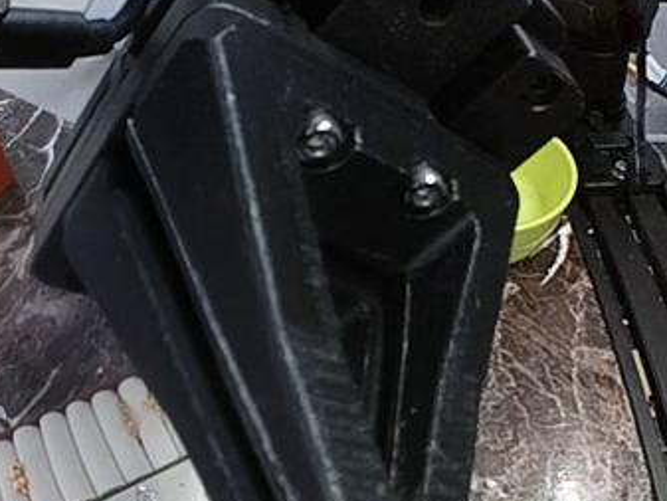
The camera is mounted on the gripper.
(1) Is the gap between the camera and the spot at pixel (x=60, y=28) smaller than 20 cm?
(A) No
(B) Yes
Solution: B
(2) Which lies at a shorter distance from the camera: the spot at pixel (x=588, y=377) or the spot at pixel (x=432, y=210)?
(A) the spot at pixel (x=588, y=377)
(B) the spot at pixel (x=432, y=210)
Solution: B
(3) At what distance from the camera does the spot at pixel (x=139, y=349) appear?
(A) 3 cm
(B) 18 cm
(C) 5 cm
(D) 9 cm
Solution: D
